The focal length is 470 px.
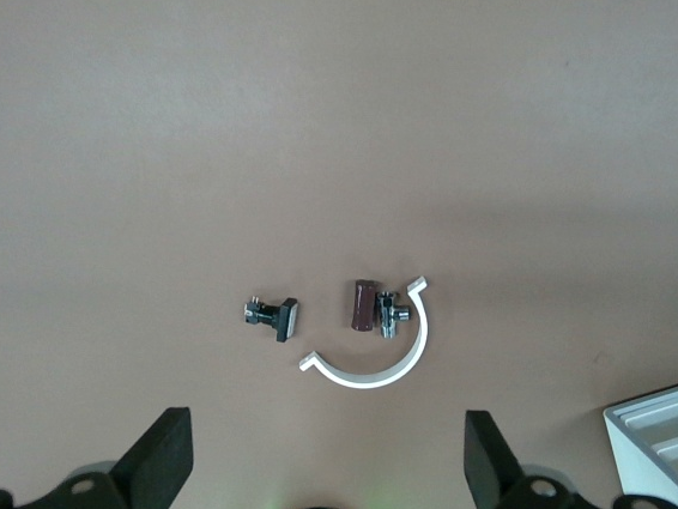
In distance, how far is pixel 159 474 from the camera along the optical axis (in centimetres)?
12.8

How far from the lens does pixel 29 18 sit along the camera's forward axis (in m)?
0.532

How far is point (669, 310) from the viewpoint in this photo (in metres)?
0.600

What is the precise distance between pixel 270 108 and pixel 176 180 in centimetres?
14.4

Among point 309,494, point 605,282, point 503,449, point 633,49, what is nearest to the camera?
point 503,449

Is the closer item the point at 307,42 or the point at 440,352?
the point at 307,42

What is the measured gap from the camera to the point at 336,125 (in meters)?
0.552

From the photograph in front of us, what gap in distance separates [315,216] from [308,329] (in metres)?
0.151

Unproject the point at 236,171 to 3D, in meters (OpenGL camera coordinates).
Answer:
(-0.123, 0.100, -0.567)

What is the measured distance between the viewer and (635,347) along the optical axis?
61.3 cm

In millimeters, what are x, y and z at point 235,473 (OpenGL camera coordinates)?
(-149, -315, -666)

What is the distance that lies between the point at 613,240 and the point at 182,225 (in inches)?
21.51

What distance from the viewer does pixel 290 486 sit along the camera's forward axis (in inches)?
26.33

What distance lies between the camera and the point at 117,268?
0.599 metres

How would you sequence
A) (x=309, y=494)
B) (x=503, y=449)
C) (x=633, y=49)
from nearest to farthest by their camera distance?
(x=503, y=449) → (x=633, y=49) → (x=309, y=494)

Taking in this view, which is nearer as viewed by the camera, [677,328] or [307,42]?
[307,42]

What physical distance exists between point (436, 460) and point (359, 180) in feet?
1.354

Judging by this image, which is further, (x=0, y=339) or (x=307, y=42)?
(x=0, y=339)

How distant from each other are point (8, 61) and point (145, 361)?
39.0 centimetres

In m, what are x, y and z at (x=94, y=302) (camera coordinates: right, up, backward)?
(-0.317, -0.062, -0.610)

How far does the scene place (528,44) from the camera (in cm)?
52.6

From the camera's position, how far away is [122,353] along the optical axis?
2.052 feet

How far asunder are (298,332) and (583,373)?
0.395m
